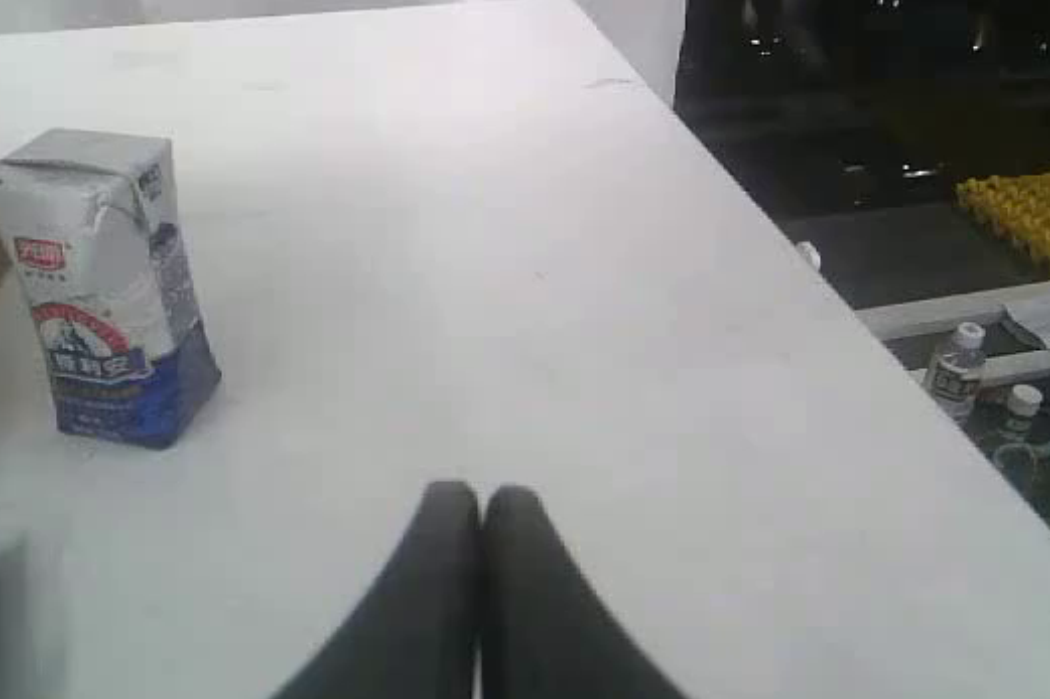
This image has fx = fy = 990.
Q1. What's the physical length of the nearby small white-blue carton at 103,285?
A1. Roughly 110 mm at its longest.

